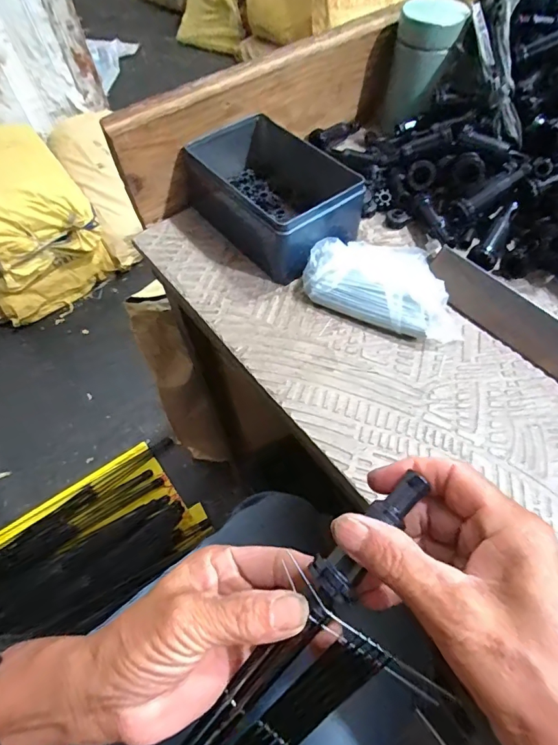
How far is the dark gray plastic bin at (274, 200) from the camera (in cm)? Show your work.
Edges: (220, 129), (345, 242)
Real span ≈ 15.7 cm
Apparent span = √((345 - 220)² + (242 - 129)²) = 169 px
Focal length ≈ 440 px
Depth = focal length · real span / apparent span = 440 · 15.7 / 169 = 40.9 cm
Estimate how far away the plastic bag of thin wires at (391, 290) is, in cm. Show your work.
Edges: (302, 273), (447, 299)
Real span ≈ 12.0 cm
Apparent span = √((447 - 302)² + (299 - 273)²) = 147 px
Depth = focal length · real span / apparent span = 440 · 12.0 / 147 = 35.9 cm
